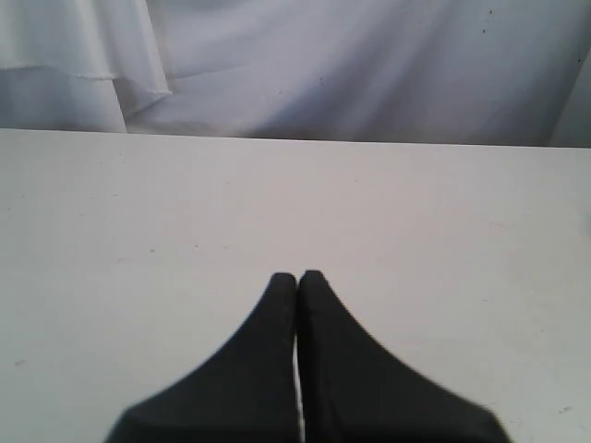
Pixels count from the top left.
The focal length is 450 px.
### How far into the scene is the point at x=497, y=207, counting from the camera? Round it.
0.53 m

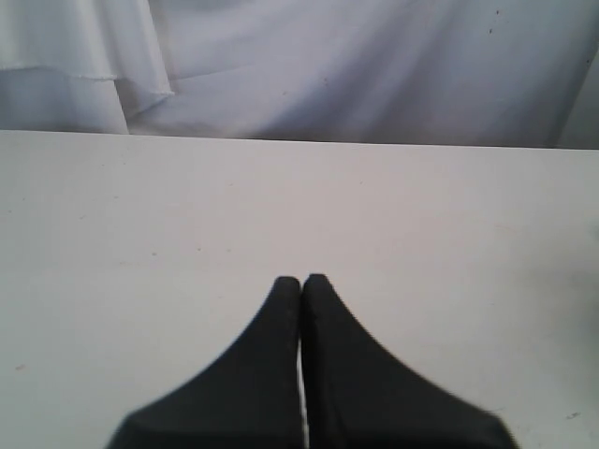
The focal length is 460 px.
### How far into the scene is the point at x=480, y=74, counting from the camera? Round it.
0.82 m

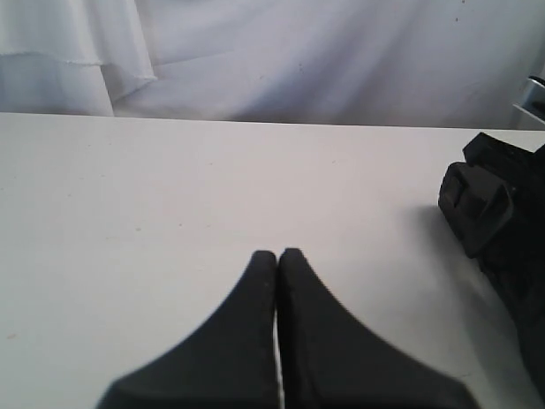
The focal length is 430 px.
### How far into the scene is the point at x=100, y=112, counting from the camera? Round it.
0.82 m

